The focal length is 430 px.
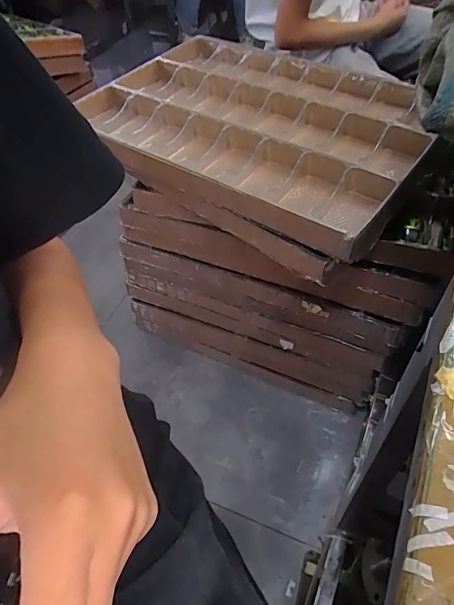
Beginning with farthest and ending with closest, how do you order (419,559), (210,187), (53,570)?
(210,187) > (419,559) > (53,570)

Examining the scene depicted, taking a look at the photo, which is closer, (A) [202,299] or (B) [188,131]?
(B) [188,131]

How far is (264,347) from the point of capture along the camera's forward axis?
3.377ft

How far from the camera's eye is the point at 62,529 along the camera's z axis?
0.128 m

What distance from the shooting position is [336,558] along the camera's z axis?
69.8 centimetres

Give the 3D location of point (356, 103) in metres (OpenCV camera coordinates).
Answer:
(0.255, -0.393, 0.839)

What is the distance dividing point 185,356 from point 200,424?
196 mm

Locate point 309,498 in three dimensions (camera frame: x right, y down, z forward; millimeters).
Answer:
(180, 427, 928)

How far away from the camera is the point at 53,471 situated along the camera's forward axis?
14.3 cm

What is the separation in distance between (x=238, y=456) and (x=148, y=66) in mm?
921

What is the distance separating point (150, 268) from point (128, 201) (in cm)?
18.7

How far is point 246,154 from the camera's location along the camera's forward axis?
2.506 feet

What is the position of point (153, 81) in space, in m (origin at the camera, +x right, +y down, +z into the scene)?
(-0.169, -0.511, 0.983)

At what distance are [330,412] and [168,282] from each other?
51.5 centimetres

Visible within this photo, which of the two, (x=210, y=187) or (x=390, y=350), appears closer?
(x=210, y=187)

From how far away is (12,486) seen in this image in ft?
0.471

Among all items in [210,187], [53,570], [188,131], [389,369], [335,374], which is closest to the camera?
[53,570]

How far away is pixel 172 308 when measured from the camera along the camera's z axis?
1.084 meters

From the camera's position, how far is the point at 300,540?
883mm

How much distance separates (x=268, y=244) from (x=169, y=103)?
0.357 m

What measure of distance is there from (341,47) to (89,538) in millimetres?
1202

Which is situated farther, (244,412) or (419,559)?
(244,412)

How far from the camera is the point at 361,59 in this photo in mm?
1066
